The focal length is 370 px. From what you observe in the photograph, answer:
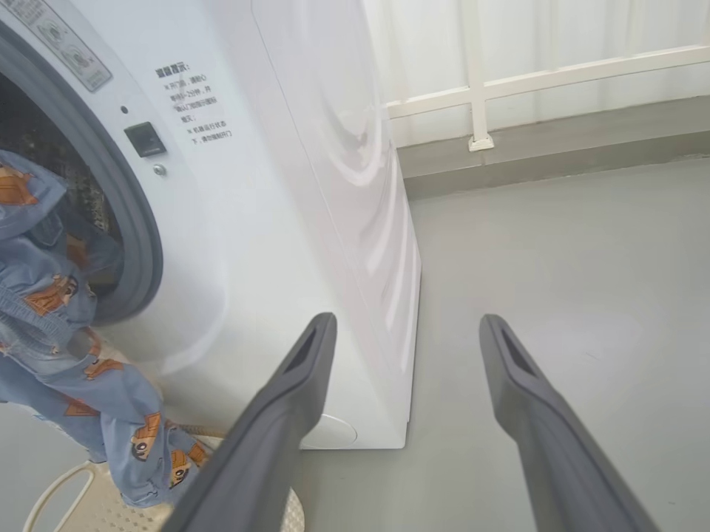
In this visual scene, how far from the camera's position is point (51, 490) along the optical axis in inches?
17.16

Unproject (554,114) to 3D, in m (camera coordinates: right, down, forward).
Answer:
(0.628, -0.483, 1.120)

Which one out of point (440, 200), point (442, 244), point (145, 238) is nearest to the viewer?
point (145, 238)

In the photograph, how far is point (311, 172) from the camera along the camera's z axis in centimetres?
30.1

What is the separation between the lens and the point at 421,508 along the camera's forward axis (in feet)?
1.413

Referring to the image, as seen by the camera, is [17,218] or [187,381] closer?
[17,218]

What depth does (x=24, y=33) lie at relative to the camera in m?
0.253

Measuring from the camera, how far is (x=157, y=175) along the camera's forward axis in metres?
0.298

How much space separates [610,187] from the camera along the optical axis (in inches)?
33.88

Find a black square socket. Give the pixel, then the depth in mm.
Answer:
[143,139], 280 mm

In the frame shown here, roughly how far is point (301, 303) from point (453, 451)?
32.5 centimetres

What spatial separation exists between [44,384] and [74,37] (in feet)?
0.957

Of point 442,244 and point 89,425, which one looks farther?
point 442,244

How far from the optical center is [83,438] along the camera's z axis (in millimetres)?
380

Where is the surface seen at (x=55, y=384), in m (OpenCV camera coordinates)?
(-0.268, 0.107, 0.340)

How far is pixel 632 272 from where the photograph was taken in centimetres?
62.5

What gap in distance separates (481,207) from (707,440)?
0.707 meters

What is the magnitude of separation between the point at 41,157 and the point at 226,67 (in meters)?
0.232
